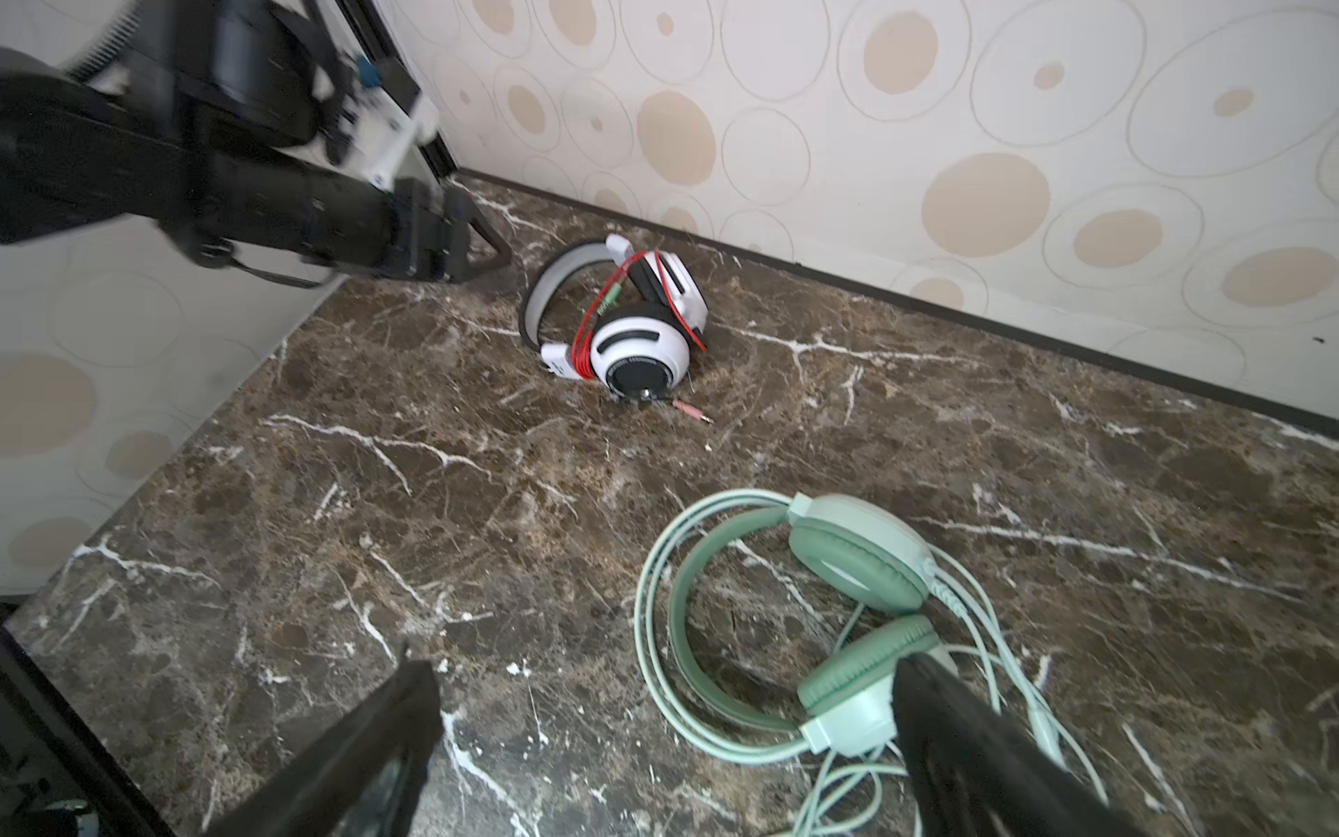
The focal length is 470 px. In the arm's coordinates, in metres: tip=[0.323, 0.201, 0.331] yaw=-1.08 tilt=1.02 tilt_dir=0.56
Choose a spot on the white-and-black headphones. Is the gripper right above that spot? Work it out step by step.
White-and-black headphones: pixel (630, 353)
Where the gripper would land: (710, 707)
Offset right in the image ≈ -0.058 m
Offset up in the image ≈ 0.261 m
Image right, in the arm's axes = (cos(yaw), sin(yaw)) = (cos(-1.08), sin(-1.08)) = (0.471, -0.882)
Image up, in the arm's axes = (-sin(yaw), cos(yaw)) = (0.882, 0.471)
Move = offset right · image right + offset up · image up = -0.058 · (0.471, -0.882) + 0.261 · (0.882, 0.471) = (0.203, 0.174) m
New position = tip + move = (0.323, 0.201) + (0.203, 0.174) = (0.526, 0.375) m
Length of the move = √(0.203² + 0.174²) = 0.267 m
Lined up (within 0.02 m)? 0.267 ≥ 0.02, so no
